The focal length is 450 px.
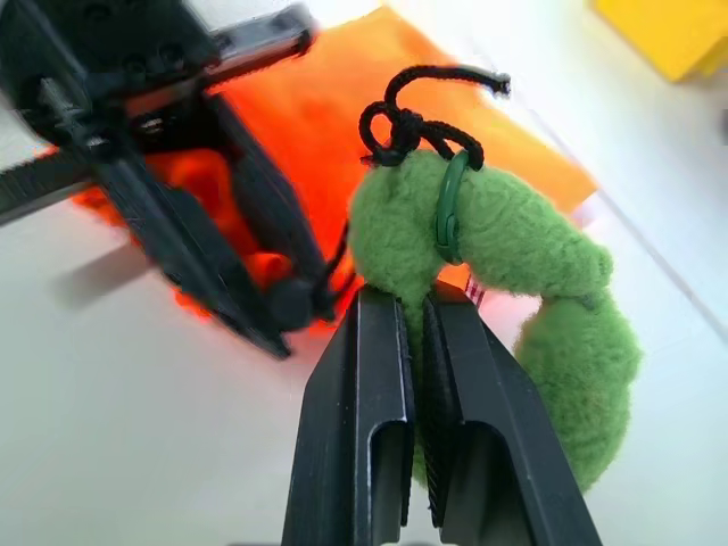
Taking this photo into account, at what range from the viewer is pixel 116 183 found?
113 millimetres

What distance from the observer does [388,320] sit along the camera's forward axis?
0.261 ft

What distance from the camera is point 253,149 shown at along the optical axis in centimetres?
13.6

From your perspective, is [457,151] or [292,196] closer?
[457,151]

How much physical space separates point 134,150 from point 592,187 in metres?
0.233

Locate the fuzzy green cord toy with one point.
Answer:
(501, 274)

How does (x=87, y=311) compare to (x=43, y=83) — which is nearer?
(x=43, y=83)

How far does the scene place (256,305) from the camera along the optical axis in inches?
4.67

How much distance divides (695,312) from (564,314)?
0.711 ft

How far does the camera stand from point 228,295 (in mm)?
114

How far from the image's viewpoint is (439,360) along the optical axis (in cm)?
7.1

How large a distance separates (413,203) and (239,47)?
0.079m

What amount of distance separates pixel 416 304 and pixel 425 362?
12 mm

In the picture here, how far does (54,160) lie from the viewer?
118 millimetres

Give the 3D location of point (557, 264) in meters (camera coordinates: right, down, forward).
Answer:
(0.037, -0.001, 0.084)

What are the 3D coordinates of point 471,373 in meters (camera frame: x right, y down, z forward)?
(0.017, 0.015, 0.066)

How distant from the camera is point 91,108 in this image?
0.103m

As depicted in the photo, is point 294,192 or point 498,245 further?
point 294,192
